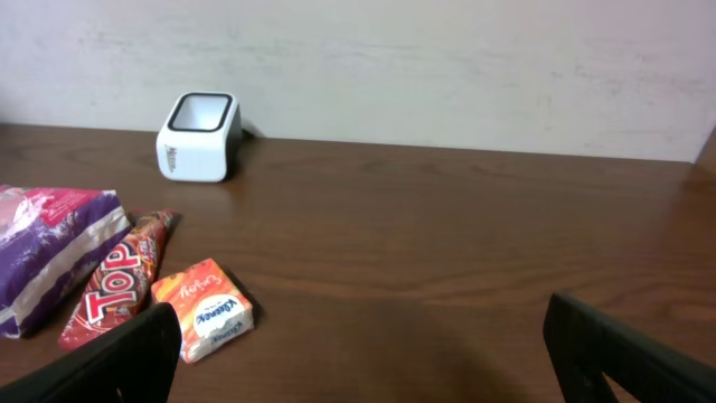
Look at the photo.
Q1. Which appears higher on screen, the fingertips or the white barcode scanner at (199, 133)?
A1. The white barcode scanner at (199, 133) is higher in the shot.

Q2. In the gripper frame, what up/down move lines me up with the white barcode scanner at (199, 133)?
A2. The TCP, moving up or down in the tool frame to center on the white barcode scanner at (199, 133), needs to go 4.3 centimeters down.

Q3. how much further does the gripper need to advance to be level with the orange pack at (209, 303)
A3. Projected onto the approach axis, the distance from the fingertips to the orange pack at (209, 303) comes to 13.6 centimeters.

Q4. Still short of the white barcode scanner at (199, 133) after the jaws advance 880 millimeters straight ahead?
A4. No.

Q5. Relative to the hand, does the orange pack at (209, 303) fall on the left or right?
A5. With respect to the fingers, the orange pack at (209, 303) is located on the left.

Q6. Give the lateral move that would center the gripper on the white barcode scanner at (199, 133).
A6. Relative to the jaws, the side-to-side position of the white barcode scanner at (199, 133) is 19.9 centimeters left.

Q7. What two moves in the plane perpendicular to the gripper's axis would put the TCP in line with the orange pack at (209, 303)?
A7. Aligning the claw with the orange pack at (209, 303) in the end effector's frame takes 10.7 centimeters left and 10.8 centimeters down.

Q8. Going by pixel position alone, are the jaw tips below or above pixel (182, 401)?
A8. In the picture, the jaw tips are above pixel (182, 401).

